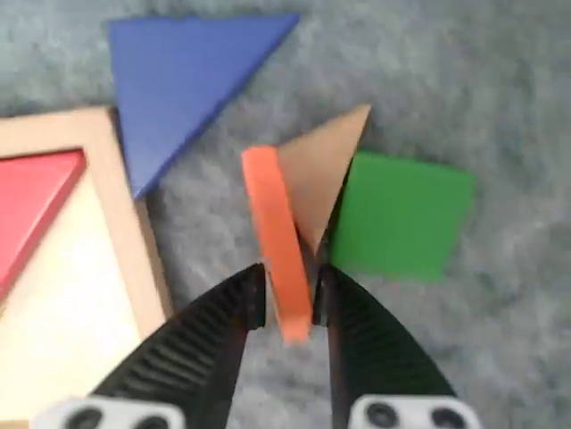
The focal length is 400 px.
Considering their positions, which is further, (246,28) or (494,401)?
(494,401)

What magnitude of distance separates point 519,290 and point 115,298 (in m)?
0.131

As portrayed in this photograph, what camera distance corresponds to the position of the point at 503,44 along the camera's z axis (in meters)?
0.110

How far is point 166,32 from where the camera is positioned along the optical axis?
0.334 ft

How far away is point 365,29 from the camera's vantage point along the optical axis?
10.9cm

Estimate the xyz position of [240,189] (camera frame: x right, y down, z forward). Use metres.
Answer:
(-0.012, -0.006, 0.123)

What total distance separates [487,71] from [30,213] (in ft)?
0.440

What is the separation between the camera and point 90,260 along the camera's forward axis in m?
0.129

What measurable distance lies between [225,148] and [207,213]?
0.021 metres

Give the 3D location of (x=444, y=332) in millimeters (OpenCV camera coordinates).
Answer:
(56, 42, 138)

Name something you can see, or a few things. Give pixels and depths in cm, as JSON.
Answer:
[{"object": "green square", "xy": [401, 214], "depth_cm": 11.5}, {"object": "tray", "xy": [134, 232], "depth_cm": 11.9}, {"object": "dark blue triangle", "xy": [183, 77], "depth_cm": 10.5}]

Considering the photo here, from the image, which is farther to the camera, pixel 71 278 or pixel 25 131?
pixel 71 278

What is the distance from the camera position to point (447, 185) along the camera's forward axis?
0.369ft

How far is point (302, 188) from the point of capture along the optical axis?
117 mm

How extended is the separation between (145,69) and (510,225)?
115 mm

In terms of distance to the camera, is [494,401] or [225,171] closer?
[225,171]

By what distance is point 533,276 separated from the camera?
0.426 ft

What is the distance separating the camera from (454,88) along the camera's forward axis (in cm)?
11.3
